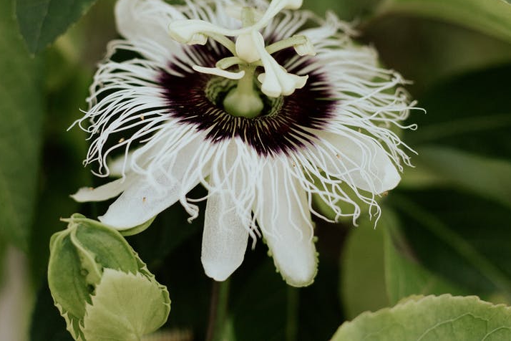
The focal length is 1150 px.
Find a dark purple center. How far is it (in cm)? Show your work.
Position in the image: (255, 130)
Opposite edges: (161, 87), (328, 119)
Apparent span = √((328 − 161)² + (119 − 87)²) = 170 px
True span ≈ 3.2 cm
Distance from the camera = focal length × true span ÷ apparent span = 1150 × 3.2 ÷ 170 = 21.6 cm
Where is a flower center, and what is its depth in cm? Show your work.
Position in the image: (250, 53)
Opposite edges: (169, 25), (306, 77)
Apparent span = √((306 − 169)² + (77 − 25)²) = 147 px
True span ≈ 2.7 cm
Distance from the camera = focal length × true span ÷ apparent span = 1150 × 2.7 ÷ 147 = 21.1 cm
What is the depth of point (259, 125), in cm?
21.8
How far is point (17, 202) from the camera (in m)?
0.227
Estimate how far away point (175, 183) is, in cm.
19.9
